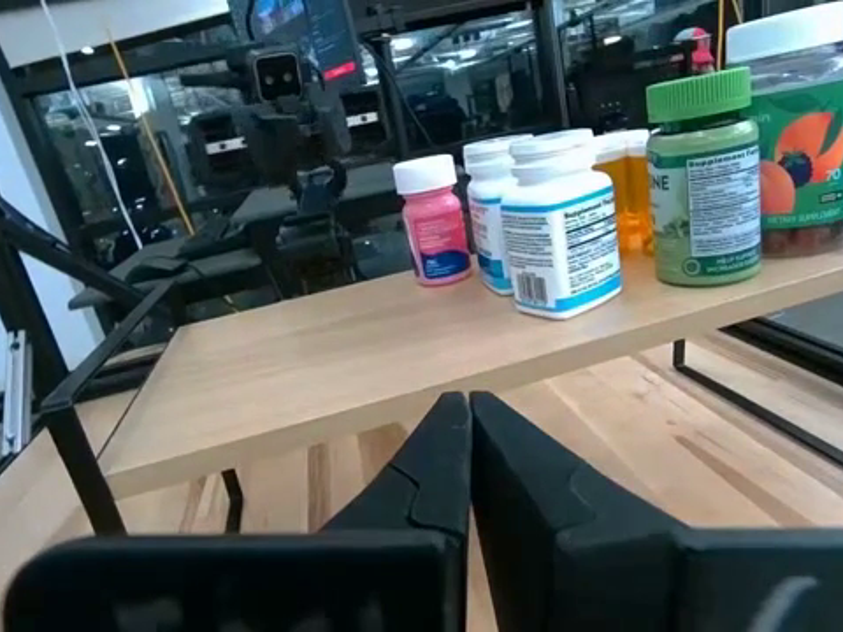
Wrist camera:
1. Switching this landscape shot to portrait by rotating it 90 degrees to the left, is the green bottle @ x=703, y=155 above or below the pink bottle @ x=427, y=174?
Above.
2. Would pushing the pink bottle @ x=427, y=174 to the right, as seen from the camera, move it toward the white bottle @ x=559, y=208?
Yes.
3. Reading this image like a line of Arabic text, which would you reach first, the green bottle @ x=703, y=155 or the white bottle @ x=559, y=208?
The green bottle.
